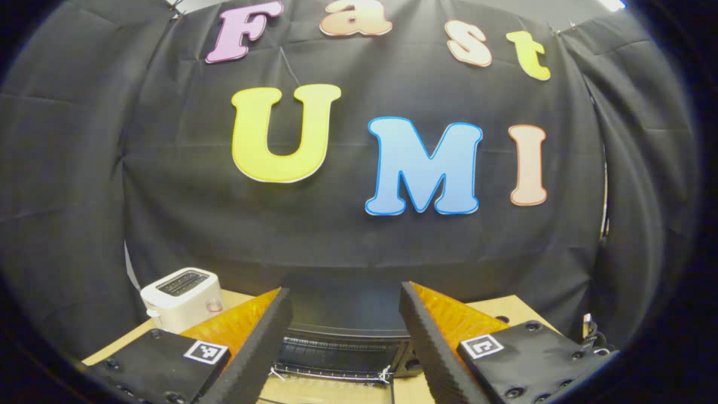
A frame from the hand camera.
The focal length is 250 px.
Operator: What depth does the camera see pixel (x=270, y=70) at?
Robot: About 65.3 centimetres.
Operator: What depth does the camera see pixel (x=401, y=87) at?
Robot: About 67.4 centimetres.
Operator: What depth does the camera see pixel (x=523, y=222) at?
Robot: About 71.6 centimetres.
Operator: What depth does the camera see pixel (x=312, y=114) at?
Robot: About 66.6 centimetres.
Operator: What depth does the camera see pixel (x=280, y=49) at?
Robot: About 64.3 centimetres.
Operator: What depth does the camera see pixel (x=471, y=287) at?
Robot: About 75.5 centimetres.
